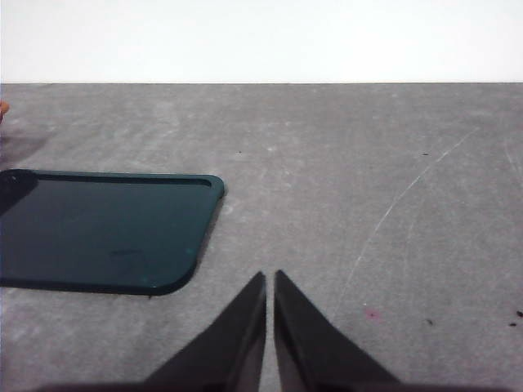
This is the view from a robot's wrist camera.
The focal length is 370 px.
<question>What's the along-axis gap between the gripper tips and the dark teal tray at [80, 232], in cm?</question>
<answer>19.4</answer>
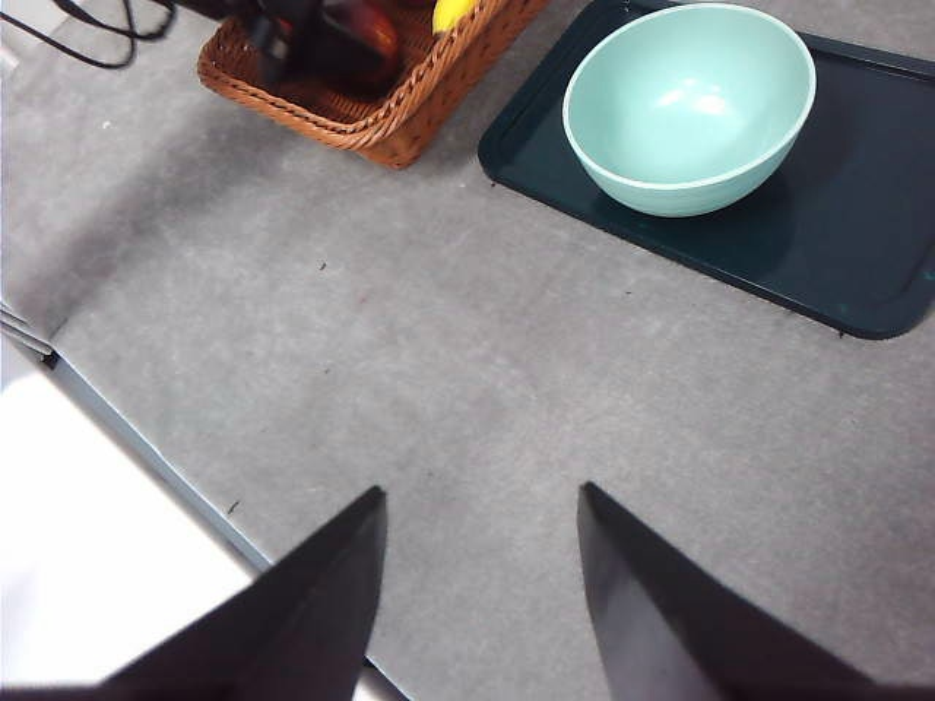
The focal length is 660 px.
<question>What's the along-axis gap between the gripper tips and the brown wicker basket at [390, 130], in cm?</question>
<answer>30.3</answer>
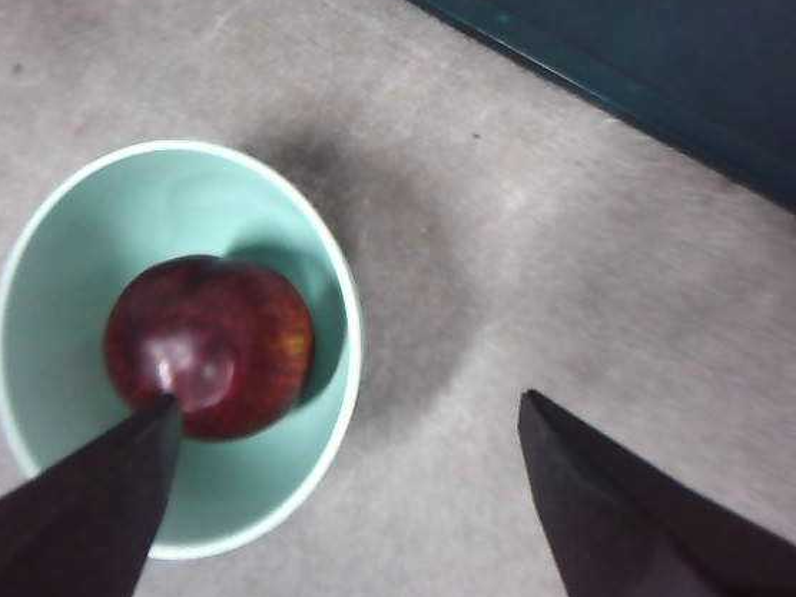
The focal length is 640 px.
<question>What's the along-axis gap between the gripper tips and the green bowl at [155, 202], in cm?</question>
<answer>11.3</answer>
